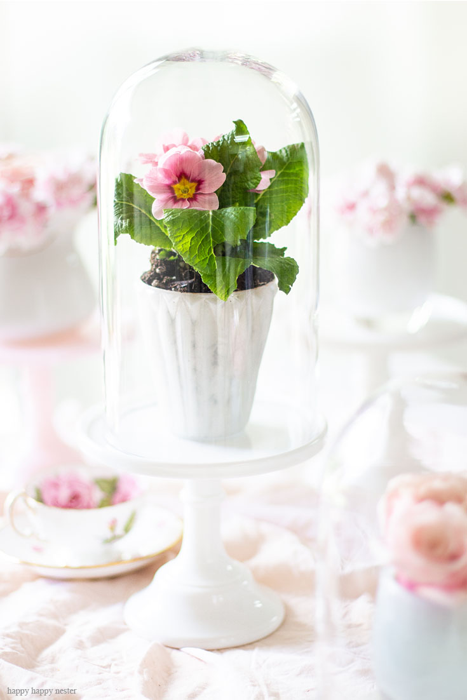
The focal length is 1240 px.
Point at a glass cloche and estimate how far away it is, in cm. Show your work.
Pixel: (208, 267)
Opposite edges: (208, 53), (212, 473)
Size in the image = sqrt((212 - 208)^2 + (473 - 53)^2) = 420 px
Physical size: about 29.8 cm
Distance = focal length * physical size / size in the image = 1240 * 29.8 / 420 = 88.0 cm
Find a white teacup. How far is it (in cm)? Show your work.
Pixel: (69, 515)
Opposite edges: (5, 508), (138, 509)
Size in the image = sqrt((138 - 5)^2 + (509 - 508)^2) = 133 px
Physical size: about 10.8 cm
Distance = focal length * physical size / size in the image = 1240 * 10.8 / 133 = 100.7 cm
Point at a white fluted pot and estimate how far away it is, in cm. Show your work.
Pixel: (206, 355)
Opposite edges: (204, 293), (208, 439)
Size in the image = sqrt((208 - 204)^2 + (439 - 293)^2) = 146 px
Physical size: about 10.2 cm
Distance = focal length * physical size / size in the image = 1240 * 10.2 / 146 = 86.6 cm
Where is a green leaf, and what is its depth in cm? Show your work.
Pixel: (282, 190)
Opposite edges: (265, 237), (299, 143)
Size in the image = sqrt((299 - 265)^2 + (237 - 143)^2) = 100 px
Physical size: about 7.0 cm
Distance = focal length * physical size / size in the image = 1240 * 7.0 / 100 = 86.8 cm
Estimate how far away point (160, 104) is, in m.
0.94
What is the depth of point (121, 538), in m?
1.01
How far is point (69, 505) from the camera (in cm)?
102.2
